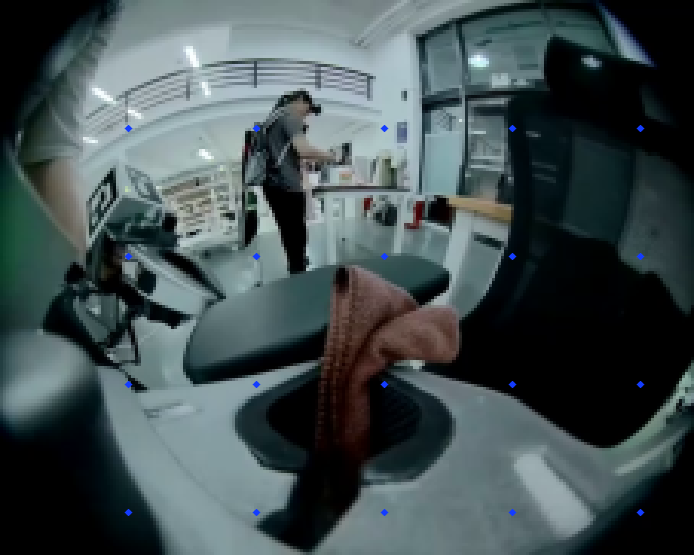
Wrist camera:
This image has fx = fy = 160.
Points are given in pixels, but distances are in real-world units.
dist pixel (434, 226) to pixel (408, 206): 69 cm
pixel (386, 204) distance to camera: 302 cm
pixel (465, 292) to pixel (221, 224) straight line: 339 cm
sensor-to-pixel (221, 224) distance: 224 cm
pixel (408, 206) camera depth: 285 cm
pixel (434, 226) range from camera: 301 cm
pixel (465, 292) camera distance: 120 cm
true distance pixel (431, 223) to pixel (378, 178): 139 cm
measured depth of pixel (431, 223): 306 cm
